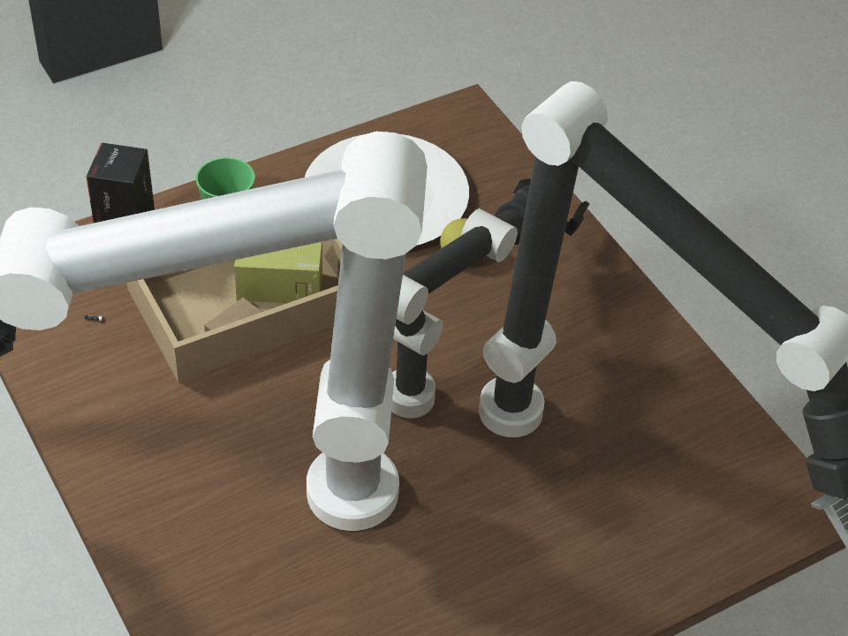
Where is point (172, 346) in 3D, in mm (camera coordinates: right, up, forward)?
(-349, -40, 2204)

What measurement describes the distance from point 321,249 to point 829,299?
5.650 ft

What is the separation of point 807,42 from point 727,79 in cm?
29.2

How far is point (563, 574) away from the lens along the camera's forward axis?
6.785 ft

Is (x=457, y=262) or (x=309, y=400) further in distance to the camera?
(x=309, y=400)

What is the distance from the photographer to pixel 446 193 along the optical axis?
2.518 m

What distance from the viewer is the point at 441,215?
2483mm

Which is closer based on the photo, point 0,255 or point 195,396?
point 0,255

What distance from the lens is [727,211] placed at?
3.846 m

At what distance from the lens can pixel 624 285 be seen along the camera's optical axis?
241.5 centimetres

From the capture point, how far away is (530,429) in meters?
2.208

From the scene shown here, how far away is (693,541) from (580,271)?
1.647ft

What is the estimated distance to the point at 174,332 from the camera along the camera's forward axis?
231.0 cm

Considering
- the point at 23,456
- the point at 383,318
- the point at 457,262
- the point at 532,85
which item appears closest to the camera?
the point at 383,318

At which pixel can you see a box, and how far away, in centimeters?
(280, 275), 231.2 centimeters

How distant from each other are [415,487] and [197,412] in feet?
1.073

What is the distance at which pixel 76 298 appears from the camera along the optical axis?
7.712 ft

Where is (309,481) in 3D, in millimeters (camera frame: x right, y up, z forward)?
(-152, -217, 2106)
